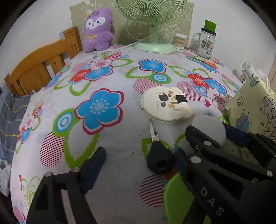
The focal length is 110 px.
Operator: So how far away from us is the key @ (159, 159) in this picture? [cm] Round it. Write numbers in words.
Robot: Eleven centimetres
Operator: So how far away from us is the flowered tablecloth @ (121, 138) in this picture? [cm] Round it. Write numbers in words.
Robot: Thirteen centimetres
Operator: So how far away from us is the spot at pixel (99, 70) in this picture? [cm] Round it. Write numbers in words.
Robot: Twenty-three centimetres
